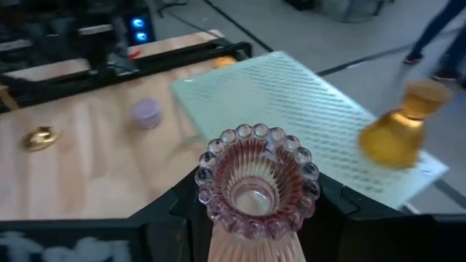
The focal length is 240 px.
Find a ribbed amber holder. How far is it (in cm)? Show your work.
Position in the image: (392, 137)
Edge pixels: (379, 163), (423, 80)
Size in the image = √((423 − 379)² + (163 − 80)²) = 94 px
Actual size ≈ 10.0 cm
Depth = focal length × actual size ÷ size in the image = 240 × 10.0 ÷ 94 = 25.5 cm
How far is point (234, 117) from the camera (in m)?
0.33
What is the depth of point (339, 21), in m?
2.90
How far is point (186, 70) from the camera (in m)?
0.66
